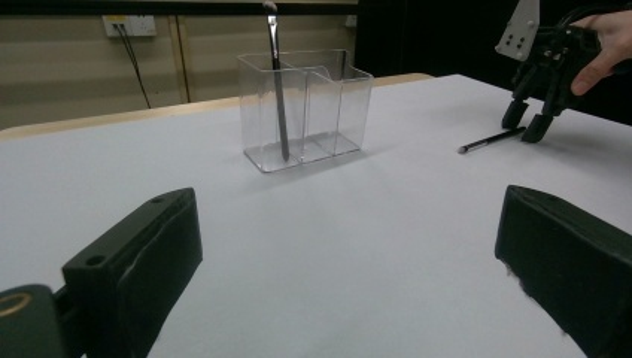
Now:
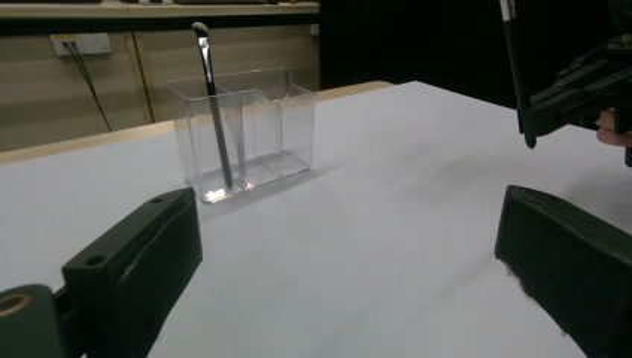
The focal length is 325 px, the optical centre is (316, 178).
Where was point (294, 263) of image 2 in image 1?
[351, 232]
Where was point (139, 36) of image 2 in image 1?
[182, 21]
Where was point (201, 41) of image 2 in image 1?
[271, 18]
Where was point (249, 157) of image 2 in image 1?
[306, 133]
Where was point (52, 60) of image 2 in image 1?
[103, 41]
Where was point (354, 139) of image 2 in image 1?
[399, 125]
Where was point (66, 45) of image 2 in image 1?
[116, 27]
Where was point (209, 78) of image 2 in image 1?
[275, 54]
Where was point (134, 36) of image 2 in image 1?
[178, 20]
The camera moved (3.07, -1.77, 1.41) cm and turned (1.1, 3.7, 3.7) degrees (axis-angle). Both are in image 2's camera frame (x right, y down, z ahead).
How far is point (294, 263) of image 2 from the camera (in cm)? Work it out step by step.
Same point in image 1: (351, 232)
Lens distortion: small
Without the rotation = (351, 232) rotated by (-1.1, -3.7, -3.7) degrees = (334, 236)
Shift in x = 334 − 294 = 40 px
Pixels from centre = 334 − 316 = 18 px
Depth = (focal length × move right − pixels from centre × move ahead) ÷ shift = (325 × 3.07 − 18 × 1.41) ÷ 40 = (997.75 − 25.38) ÷ 40 = 972.37 ÷ 40 = 24.3 cm
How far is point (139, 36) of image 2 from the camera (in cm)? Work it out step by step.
Same point in image 1: (182, 21)
Lens distortion: small
Without the rotation = (182, 21) rotated by (-1.1, -3.7, -3.7) degrees = (148, 34)
Shift in x = 148 − 139 = 9 px, too small to triangulate
Estimated depth ≈ 128.5 cm
